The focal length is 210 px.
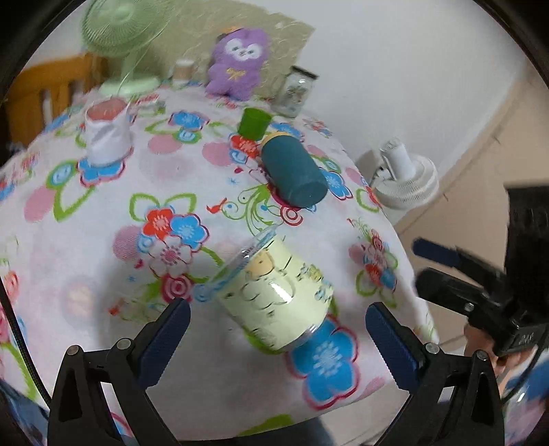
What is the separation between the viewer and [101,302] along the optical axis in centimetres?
12.1

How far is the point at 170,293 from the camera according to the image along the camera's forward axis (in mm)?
153

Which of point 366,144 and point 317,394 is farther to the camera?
point 366,144

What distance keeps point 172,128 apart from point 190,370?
338 mm

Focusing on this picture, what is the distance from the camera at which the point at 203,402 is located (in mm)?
114

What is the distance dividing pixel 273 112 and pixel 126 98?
0.374 m

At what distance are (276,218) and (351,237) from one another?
0.383 feet

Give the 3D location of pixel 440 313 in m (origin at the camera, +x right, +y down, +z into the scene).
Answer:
(0.873, 0.392, 0.826)

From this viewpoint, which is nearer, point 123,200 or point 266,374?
point 266,374

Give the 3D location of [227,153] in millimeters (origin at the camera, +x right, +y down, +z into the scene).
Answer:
(-74, -129, 291)

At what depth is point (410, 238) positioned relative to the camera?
44.58 inches

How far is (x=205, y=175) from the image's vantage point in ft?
0.807

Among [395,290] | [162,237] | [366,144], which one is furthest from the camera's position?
[366,144]

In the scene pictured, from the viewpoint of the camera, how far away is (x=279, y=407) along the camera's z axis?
0.427 feet

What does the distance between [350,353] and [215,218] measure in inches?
7.78

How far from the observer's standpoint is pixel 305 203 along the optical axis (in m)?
0.268

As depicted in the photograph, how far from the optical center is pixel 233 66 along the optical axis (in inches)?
14.73

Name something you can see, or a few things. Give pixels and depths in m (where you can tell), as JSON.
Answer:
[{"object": "white paper cup", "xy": [106, 131]}, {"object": "teal bottle", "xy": [292, 173], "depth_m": 0.244}, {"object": "pale yellow cartoon sleeve", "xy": [275, 292], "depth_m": 0.123}, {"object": "small green cup", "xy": [254, 124], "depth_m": 0.318}]
